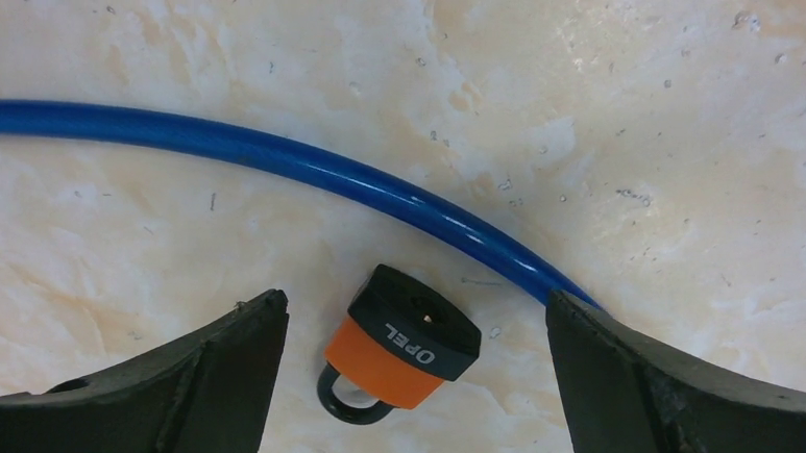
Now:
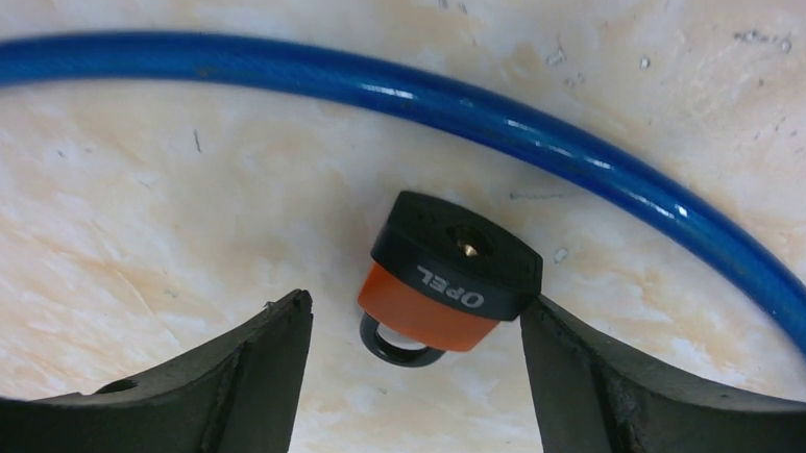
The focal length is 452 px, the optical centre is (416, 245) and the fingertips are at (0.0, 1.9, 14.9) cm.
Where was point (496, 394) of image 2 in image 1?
out of view
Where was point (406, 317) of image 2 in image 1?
[366, 368]
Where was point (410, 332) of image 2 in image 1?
[366, 384]
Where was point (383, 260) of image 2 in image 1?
[356, 315]
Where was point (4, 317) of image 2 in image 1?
out of view
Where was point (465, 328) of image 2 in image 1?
[414, 384]
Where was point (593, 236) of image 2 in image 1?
[520, 320]
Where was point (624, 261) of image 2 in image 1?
[541, 343]
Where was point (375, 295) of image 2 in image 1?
[343, 346]
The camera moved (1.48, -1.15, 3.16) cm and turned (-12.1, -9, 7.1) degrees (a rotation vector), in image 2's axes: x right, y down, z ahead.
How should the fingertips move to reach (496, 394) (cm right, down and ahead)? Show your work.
Same point in image 1: out of view, so can't triangulate
Depth by eye ≈ 18.7 cm
Right of the camera = (x - centre x) × depth / focal length = (496 - 416) × 18.7 / 452 = 3.3 cm
Down from the camera = (y - centre y) × depth / focal length = (394 - 245) × 18.7 / 452 = 6.2 cm
Offset = (right, down, depth) - fingertips = (3.3, 6.2, 18.7) - (0.0, 1.9, 14.9) = (3.3, 4.3, 3.8) cm
Between the fingers? no
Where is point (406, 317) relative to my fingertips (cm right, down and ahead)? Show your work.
Same point in image 1: (366, 368)
Lens distortion: small
Corrected for the turn = (366, 368) rotated by (12.1, 9, -7.1) degrees = (447, 270)
Disparity in y = 270 - 317 = -47 px
Pixels from centre = 270 - 245 = 25 px
Depth = (focal length × move down - pixels from centre × move ahead) / disparity = (452 × (-1.15) - 25 × 3.16) / (-47) = (-519.8 - 79) / (-47) = -598.8 / (-47) = 12.7 cm
Right of the camera = (x - centre x) × depth / focal length = (406 - 416) × 12.7 / 452 = -0.3 cm
Down from the camera = (y - centre y) × depth / focal length = (317 - 245) × 12.7 / 452 = 2.0 cm
Offset = (right, down, depth) - fingertips = (-0.3, 2.0, 12.7) - (0.0, 1.9, 14.9) = (-0.3, 0.1, -2.2) cm
Between the fingers? maybe
